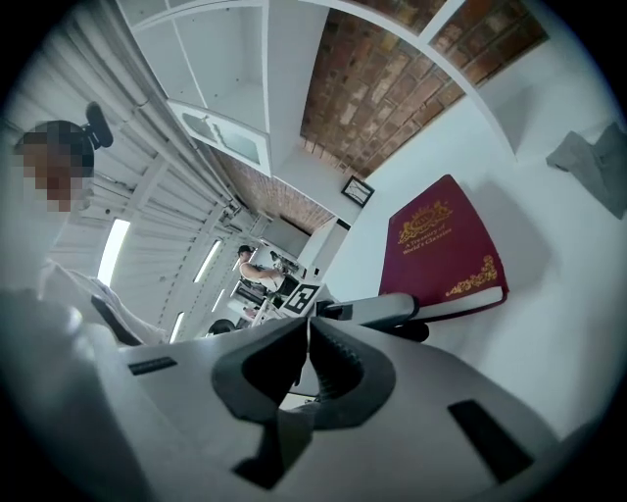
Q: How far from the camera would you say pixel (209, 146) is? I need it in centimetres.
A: 145.9 cm
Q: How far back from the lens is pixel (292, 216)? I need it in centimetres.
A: 244.3 cm
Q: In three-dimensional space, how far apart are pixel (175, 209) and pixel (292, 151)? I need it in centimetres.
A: 242.0 cm
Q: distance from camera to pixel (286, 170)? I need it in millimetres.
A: 731 mm
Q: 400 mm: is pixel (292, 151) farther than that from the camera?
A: Yes
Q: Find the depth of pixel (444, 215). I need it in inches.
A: 6.7 in
